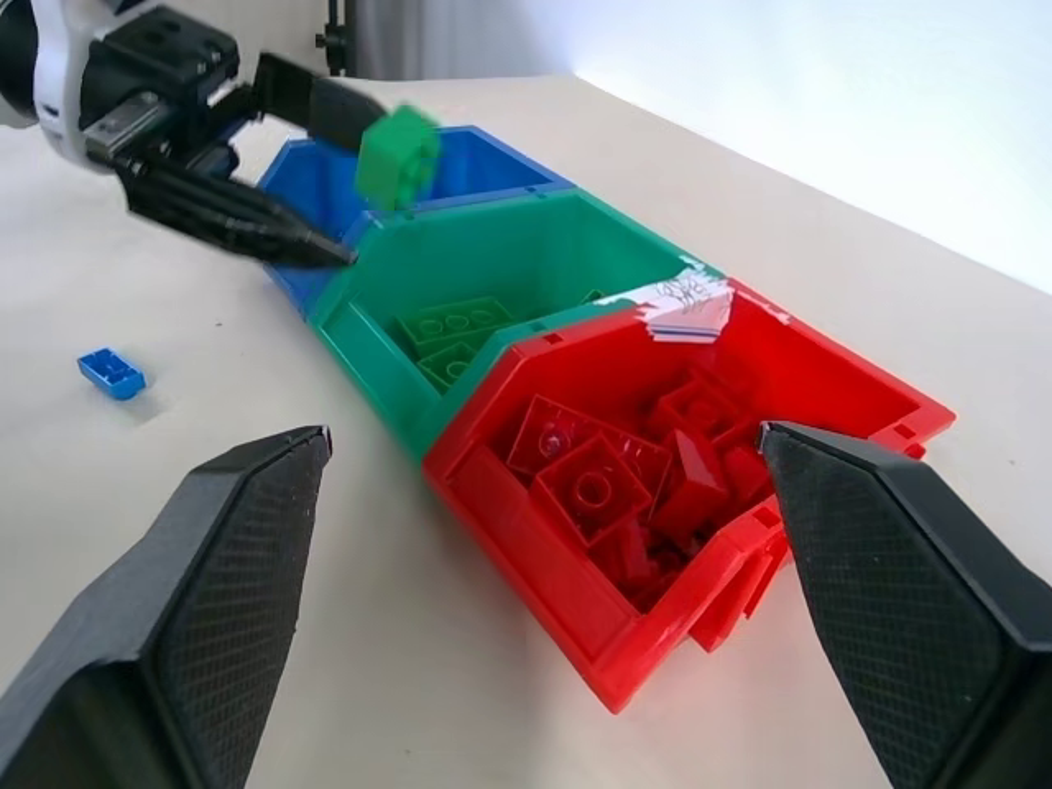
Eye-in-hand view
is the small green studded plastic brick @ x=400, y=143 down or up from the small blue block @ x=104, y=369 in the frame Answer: up
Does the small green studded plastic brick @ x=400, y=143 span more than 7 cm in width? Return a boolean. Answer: False
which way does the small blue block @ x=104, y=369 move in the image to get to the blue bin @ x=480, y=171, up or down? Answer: up
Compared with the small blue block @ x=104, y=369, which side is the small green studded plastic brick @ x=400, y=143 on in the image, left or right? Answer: right
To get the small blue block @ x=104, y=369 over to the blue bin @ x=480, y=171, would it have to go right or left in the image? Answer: right
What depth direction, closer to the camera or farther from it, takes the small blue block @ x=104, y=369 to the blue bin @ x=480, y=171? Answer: farther
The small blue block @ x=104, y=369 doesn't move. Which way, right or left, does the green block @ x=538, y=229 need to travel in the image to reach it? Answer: left
